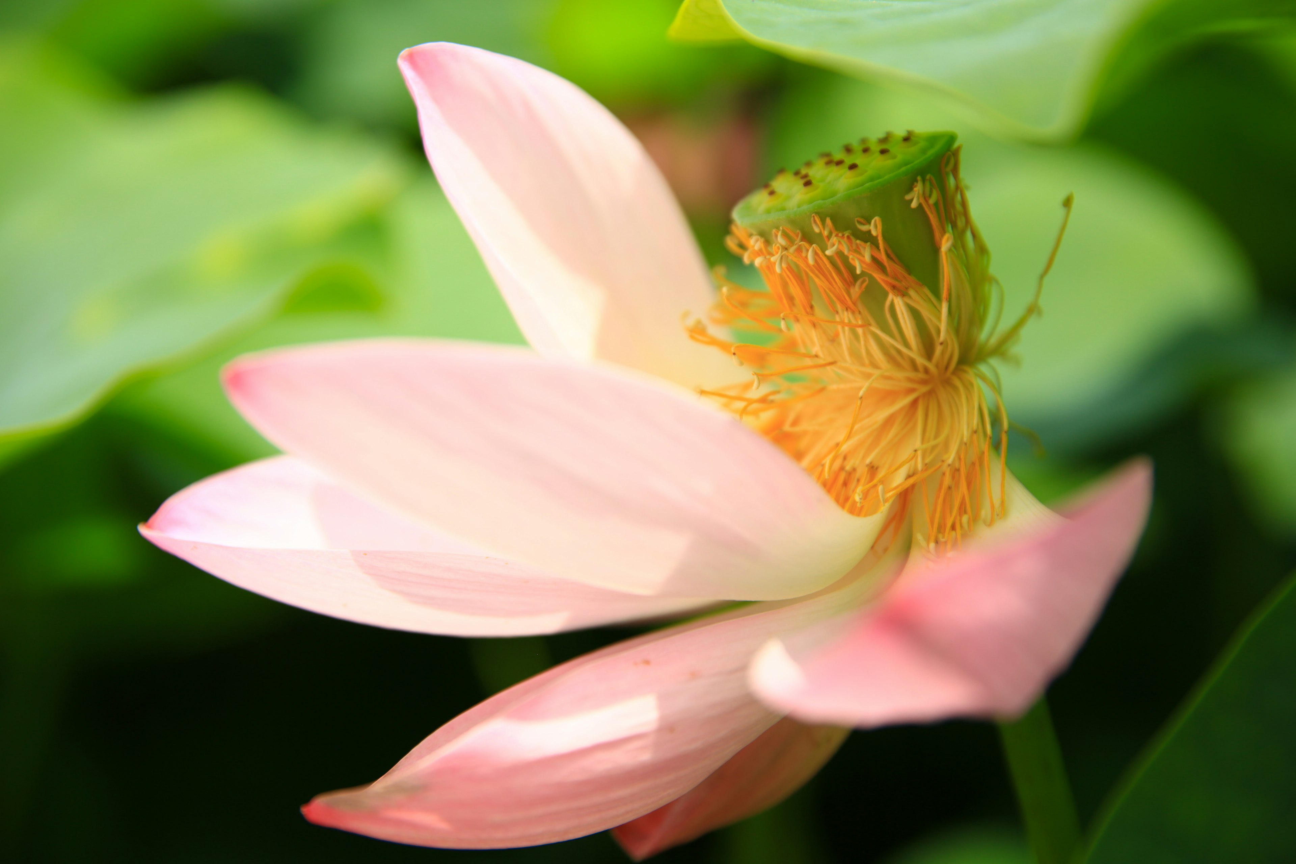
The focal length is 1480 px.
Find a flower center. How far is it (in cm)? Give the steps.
Pixel: (875, 342)
Edges: (820, 160), (933, 548)
Apparent size = √((933 - 820)² + (548 - 160)²) = 404 px
Real size ≈ 6.9 cm
Distance from the camera = focal length · real size / apparent size = 1480 · 6.9 / 404 = 25.3 cm
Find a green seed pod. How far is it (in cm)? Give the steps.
Pixel: (857, 196)
Edges: (737, 204), (937, 172)
Apparent size = √((937 - 737)² + (204 - 172)²) = 203 px
Real size ≈ 3.2 cm
Distance from the camera = focal length · real size / apparent size = 1480 · 3.2 / 203 = 23.3 cm
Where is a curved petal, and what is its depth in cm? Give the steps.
Pixel: (558, 464)
Edges: (226, 376), (863, 552)
Apparent size = √((863 - 226)² + (552 - 376)²) = 661 px
Real size ≈ 8.6 cm
Distance from the camera = focal length · real size / apparent size = 1480 · 8.6 / 661 = 19.3 cm
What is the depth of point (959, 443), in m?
0.243
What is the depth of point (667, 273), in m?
0.263
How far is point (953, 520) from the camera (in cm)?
23.6
